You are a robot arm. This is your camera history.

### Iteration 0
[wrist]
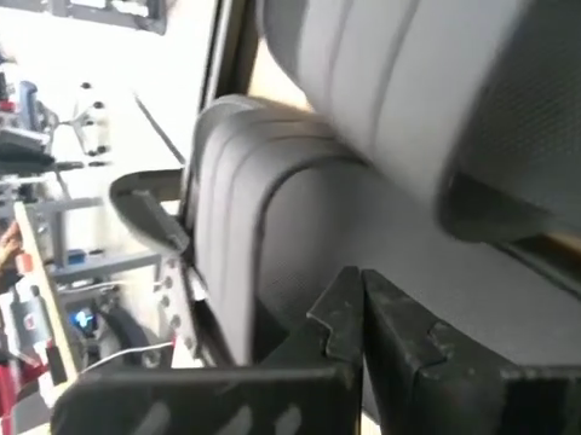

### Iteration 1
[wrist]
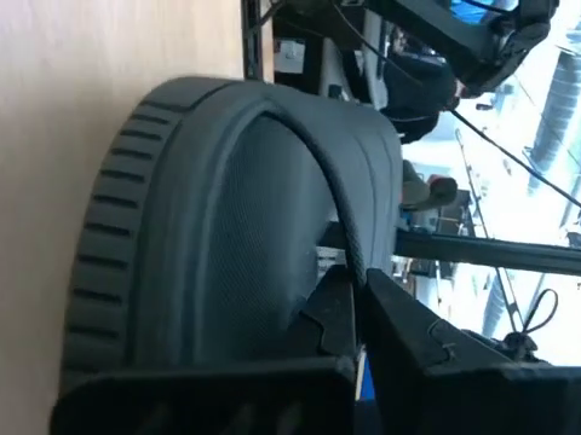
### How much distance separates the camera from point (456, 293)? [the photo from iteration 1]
3.94 metres.

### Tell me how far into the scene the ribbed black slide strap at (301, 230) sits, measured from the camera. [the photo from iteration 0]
0.14 metres.

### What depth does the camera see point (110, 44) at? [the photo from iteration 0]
3.10 metres.

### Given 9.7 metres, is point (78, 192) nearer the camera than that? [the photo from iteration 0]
Yes.

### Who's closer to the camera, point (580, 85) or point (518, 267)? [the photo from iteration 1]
Point (518, 267).

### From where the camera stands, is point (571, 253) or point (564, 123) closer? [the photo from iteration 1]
Point (571, 253).

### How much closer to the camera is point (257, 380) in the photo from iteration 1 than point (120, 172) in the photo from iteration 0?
3.40 metres.

